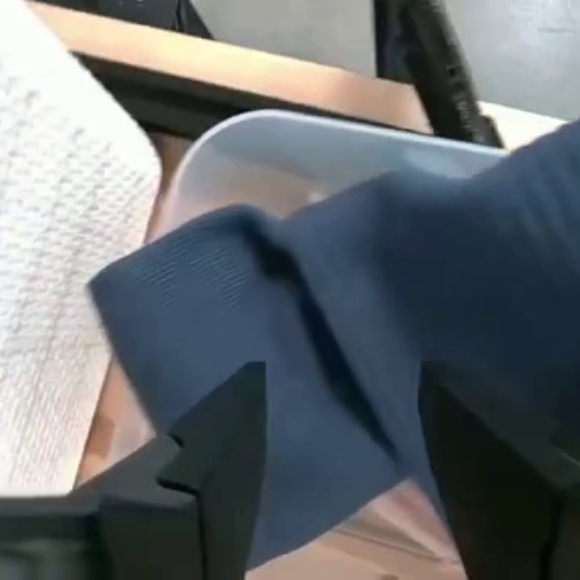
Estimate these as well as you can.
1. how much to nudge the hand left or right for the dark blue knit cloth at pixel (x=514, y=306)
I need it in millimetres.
From here, 37mm to the right.
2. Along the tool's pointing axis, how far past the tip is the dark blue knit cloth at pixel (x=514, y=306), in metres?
Around 0.013m forward.
